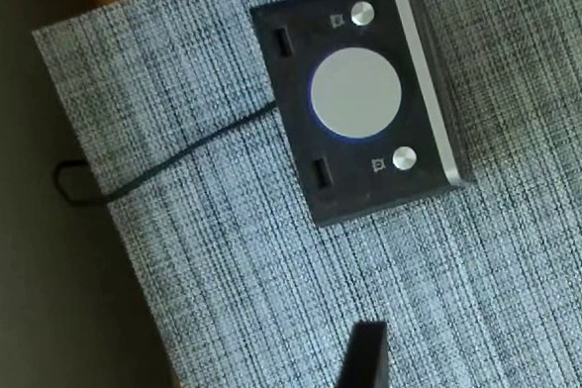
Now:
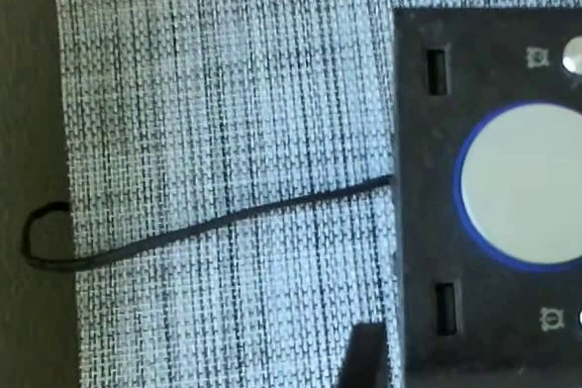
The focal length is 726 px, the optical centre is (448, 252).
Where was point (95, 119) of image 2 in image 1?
[85, 106]
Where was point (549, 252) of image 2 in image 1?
[368, 130]
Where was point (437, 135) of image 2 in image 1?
[292, 79]
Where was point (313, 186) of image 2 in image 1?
[234, 116]
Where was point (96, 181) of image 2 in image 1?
[100, 145]
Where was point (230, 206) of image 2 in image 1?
[187, 141]
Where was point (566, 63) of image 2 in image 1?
[354, 20]
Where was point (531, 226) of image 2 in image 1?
[354, 118]
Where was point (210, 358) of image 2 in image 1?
[204, 235]
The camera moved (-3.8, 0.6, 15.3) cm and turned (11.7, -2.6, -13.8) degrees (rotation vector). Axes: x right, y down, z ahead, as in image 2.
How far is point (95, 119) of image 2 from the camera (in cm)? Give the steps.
Match in image 1: (85, 106)
Lens distortion: small
Corrected for the turn = (85, 106) rotated by (-11.7, 2.6, 13.8) degrees = (161, 182)
Parallax in x = 161 - 95 = 66 px
Pixels from centre = 161 - 448 = -287 px
Depth = (focal length · move right - pixels from centre · move ahead) / parallax = (726 · (-3.8) - (-287) · 15.3) / 66 = (-2758.8 - (-4391.1)) / 66 = 1632.3 / 66 = 24.7 cm
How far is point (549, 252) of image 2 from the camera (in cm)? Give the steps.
Match in image 1: (368, 130)
Lens distortion: small
Corrected for the turn = (368, 130) rotated by (-11.7, 2.6, 13.8) degrees = (415, 267)
Parallax in x = 415 - 549 = -134 px
Pixels from centre = 415 - 448 = -33 px
Depth = (focal length · move right - pixels from centre · move ahead) / parallax = (726 · (-3.8) - (-33) · 15.3) / (-134) = (-2758.8 - (-504.9)) / (-134) = -2253.9 / (-134) = 16.8 cm
